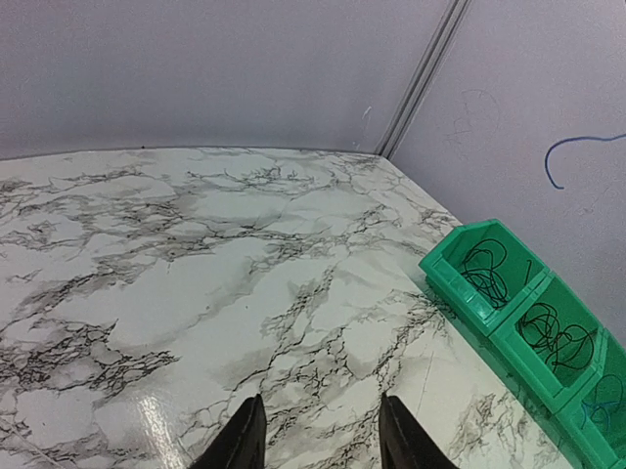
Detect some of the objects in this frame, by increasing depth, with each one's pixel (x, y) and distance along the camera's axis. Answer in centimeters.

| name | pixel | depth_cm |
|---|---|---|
| green plastic bin | [555, 379] | 27.0 |
| black cable | [540, 327] | 39.7 |
| green plastic bin | [521, 270] | 42.6 |
| black cable | [486, 280] | 45.0 |

